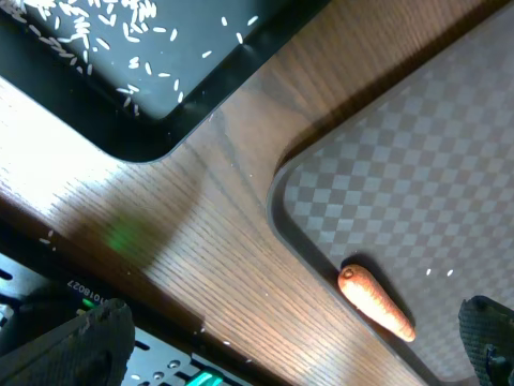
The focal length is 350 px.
The black tray at (137, 138) sits on which side of the fingers, left or right?
A) left B) right
A
What is the vertical displacement of the black tray at (137, 138) from the gripper axis in the tool frame in cm?
1.3 cm up
Give the along-axis distance from the fingertip plane to the black tray at (137, 138).
A) 12.0 cm B) 6.2 cm
A
